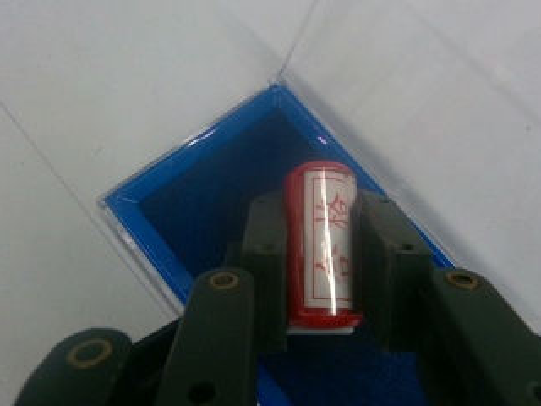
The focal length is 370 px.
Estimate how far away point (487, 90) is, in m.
0.18
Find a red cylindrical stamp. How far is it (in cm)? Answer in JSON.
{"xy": [320, 185], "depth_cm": 9.1}
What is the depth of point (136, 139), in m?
0.15
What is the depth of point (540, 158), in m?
0.17
